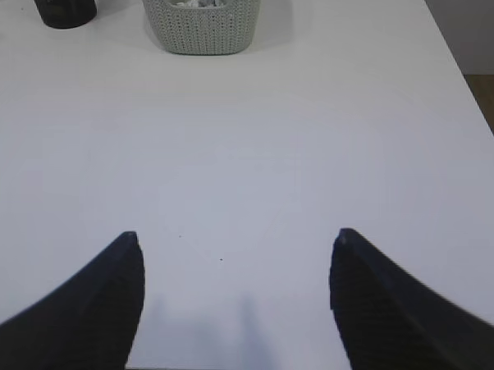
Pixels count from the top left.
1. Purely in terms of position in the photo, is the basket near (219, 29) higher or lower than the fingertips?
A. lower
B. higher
B
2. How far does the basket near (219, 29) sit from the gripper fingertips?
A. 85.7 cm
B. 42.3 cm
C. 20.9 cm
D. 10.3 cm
B
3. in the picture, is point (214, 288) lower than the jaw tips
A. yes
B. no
A
